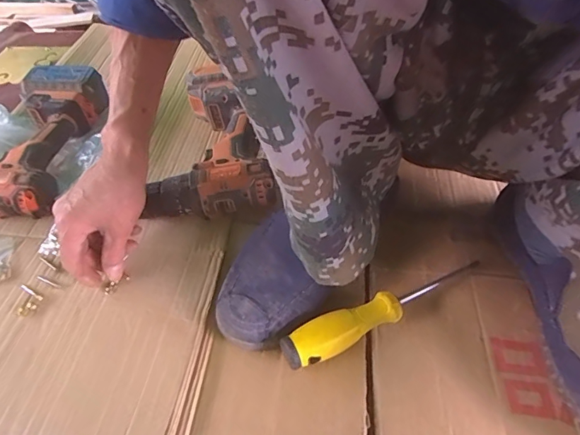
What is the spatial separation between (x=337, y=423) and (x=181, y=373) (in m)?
0.133

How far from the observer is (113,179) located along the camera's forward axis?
353 millimetres

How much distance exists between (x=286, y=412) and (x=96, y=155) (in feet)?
1.205

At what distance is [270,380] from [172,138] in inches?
13.60

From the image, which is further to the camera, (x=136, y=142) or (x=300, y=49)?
(x=136, y=142)

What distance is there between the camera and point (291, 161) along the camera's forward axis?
0.688 ft

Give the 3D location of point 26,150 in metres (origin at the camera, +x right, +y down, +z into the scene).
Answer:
(-0.327, -0.083, 0.475)

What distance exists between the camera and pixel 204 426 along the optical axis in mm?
336

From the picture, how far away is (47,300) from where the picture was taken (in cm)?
39.5

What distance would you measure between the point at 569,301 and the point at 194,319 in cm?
29.0

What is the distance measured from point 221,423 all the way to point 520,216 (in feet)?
1.038

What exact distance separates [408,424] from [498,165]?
0.215 m

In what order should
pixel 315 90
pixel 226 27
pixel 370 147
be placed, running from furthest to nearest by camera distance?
1. pixel 370 147
2. pixel 315 90
3. pixel 226 27

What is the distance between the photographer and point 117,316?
0.388 m

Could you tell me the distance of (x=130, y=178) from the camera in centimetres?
36.1

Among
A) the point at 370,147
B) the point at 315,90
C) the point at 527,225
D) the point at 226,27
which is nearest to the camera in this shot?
the point at 226,27

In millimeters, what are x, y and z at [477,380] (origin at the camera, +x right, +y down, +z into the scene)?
(151, 133, 364)

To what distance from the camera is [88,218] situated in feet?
1.152

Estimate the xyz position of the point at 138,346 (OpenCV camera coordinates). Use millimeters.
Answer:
(-137, 116, 368)

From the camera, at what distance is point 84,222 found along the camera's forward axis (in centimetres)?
35.1

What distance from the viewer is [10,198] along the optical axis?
43.1 cm

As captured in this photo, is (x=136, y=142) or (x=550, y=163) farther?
(x=136, y=142)

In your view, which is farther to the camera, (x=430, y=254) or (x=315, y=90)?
(x=430, y=254)
